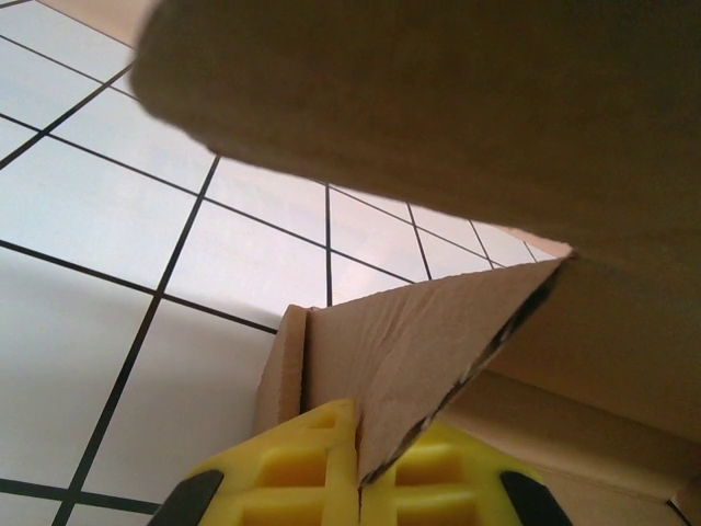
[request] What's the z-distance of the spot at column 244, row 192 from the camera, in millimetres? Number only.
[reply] 332
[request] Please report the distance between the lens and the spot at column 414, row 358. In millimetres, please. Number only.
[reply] 75
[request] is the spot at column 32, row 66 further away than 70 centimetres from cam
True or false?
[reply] false
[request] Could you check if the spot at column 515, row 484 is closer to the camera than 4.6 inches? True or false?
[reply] true
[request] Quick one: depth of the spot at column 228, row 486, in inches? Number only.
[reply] 2.4
